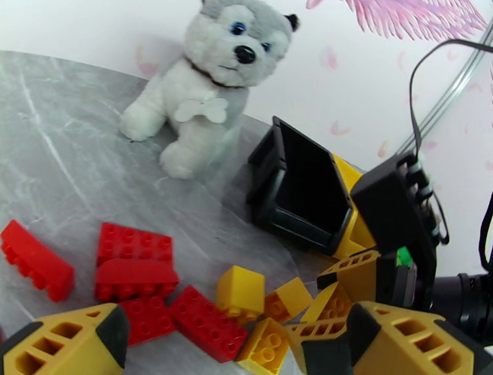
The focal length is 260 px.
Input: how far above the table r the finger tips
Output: Approx. 4.6 in
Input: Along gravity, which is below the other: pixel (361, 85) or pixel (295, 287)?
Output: Pixel (295, 287)
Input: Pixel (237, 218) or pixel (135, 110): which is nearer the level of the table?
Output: Pixel (237, 218)
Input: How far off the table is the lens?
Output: Approx. 7.9 in
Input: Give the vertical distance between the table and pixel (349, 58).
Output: Approx. 9.2 in
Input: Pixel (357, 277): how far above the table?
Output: Approx. 3.6 in
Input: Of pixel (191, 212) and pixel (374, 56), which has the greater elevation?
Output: Pixel (374, 56)
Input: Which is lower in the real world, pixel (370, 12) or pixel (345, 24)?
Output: Pixel (345, 24)
